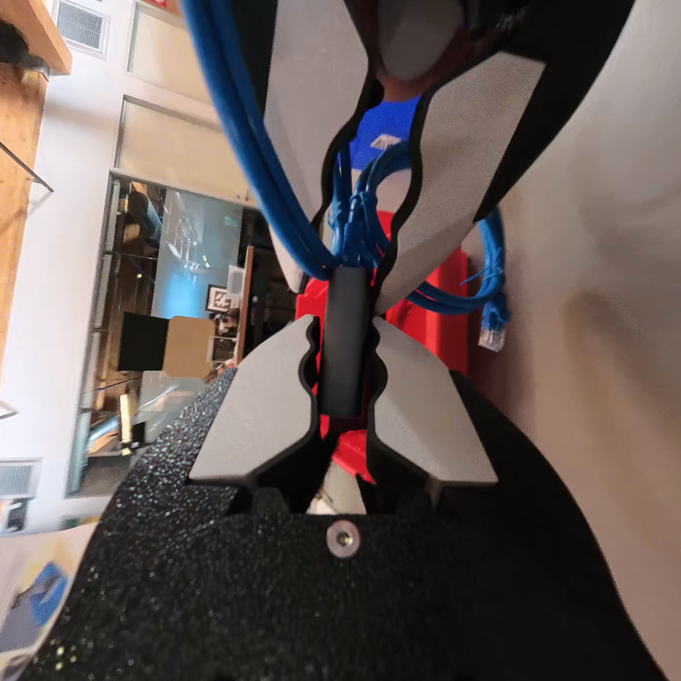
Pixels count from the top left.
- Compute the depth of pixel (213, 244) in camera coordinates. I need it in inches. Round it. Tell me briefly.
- Looking through the camera, pixel (213, 244) is about 150 in away.
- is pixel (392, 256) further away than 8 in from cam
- No.
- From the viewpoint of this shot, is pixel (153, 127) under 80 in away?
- No.
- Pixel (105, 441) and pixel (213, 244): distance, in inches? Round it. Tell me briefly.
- The estimated distance from pixel (213, 244) to pixel (105, 441) is 117 in.
